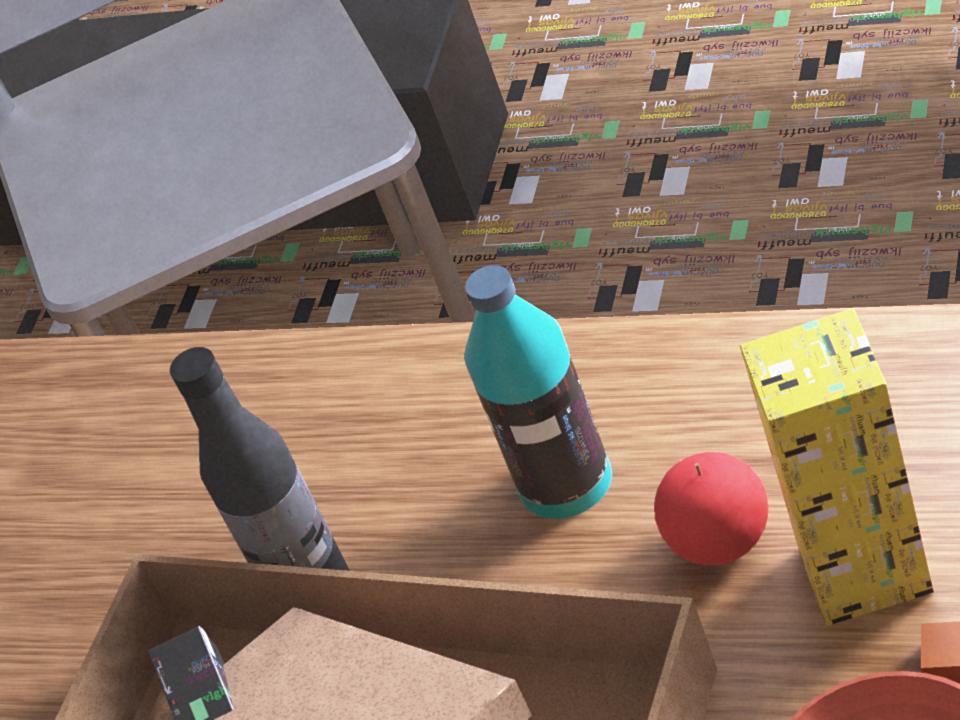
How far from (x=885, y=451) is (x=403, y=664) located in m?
0.317

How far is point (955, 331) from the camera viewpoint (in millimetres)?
1615

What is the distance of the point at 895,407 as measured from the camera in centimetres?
158.3

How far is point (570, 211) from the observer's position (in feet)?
9.929

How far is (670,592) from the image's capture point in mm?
1527

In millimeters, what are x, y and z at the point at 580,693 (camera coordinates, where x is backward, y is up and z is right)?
(-1487, -214, 65)

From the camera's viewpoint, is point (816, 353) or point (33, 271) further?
point (33, 271)

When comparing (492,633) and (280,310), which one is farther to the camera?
(280,310)

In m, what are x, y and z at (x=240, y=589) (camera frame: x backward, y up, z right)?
(-1.565, -0.155, -0.162)

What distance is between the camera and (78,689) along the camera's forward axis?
4.966ft

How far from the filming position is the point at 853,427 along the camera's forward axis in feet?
4.433

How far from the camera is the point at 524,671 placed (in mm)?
1512

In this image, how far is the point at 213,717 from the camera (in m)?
1.437

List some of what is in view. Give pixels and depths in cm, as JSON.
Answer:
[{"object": "bottle", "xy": [533, 400], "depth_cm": 151.4}]

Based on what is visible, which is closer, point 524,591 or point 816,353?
point 816,353

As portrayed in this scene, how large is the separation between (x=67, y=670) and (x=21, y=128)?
1.192 m

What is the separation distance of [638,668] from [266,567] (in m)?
0.257

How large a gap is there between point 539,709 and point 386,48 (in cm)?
163.3
